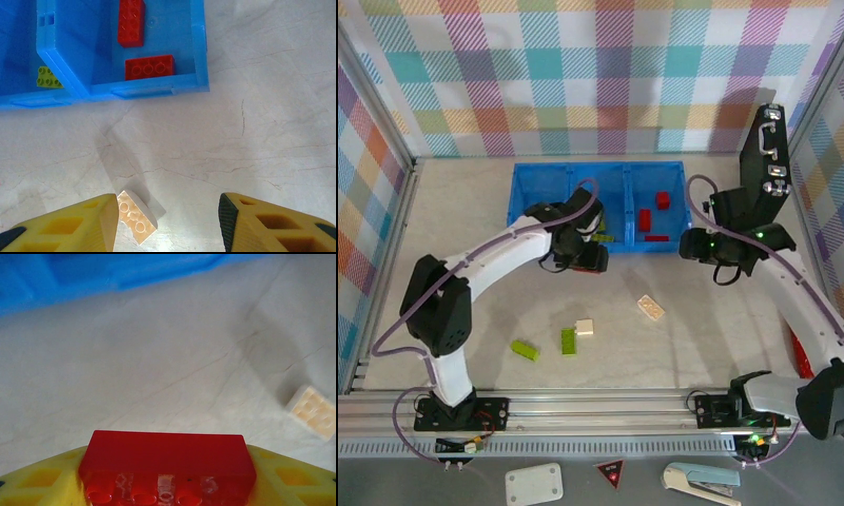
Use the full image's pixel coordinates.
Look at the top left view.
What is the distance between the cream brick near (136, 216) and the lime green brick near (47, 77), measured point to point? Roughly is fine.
24 cm
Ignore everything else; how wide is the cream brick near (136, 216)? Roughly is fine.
3 cm
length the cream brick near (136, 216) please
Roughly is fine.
6 cm
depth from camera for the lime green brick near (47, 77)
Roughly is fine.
31 cm
